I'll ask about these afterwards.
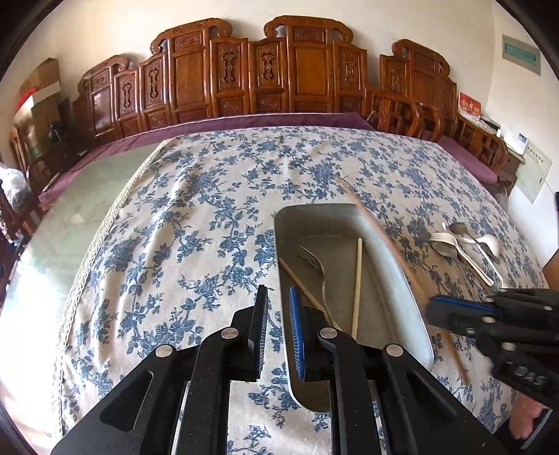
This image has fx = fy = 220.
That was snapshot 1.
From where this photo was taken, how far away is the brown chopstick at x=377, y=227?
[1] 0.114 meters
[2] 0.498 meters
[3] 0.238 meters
[3]
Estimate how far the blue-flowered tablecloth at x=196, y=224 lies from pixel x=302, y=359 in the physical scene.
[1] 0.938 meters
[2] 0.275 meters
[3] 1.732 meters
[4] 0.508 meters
[2]
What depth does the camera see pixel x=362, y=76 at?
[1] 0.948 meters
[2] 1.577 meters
[1]
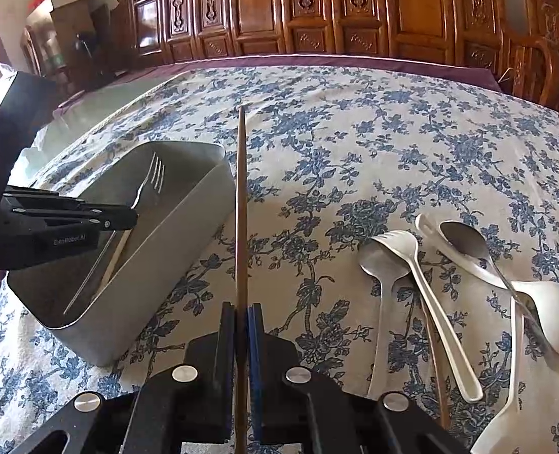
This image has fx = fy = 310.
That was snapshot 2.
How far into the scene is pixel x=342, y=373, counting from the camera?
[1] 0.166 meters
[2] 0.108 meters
[1]
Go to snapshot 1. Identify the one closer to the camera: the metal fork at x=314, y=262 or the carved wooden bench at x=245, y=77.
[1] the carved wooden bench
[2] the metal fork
[2]
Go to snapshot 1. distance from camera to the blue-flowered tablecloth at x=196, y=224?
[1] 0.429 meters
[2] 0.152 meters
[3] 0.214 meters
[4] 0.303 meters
[4]
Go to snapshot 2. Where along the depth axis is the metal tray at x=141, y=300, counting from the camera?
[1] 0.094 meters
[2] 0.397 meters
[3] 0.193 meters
[3]
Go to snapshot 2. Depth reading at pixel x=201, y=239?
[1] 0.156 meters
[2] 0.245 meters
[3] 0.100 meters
[2]
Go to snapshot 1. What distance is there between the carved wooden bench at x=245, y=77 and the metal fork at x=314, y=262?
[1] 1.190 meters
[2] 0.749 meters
[1]
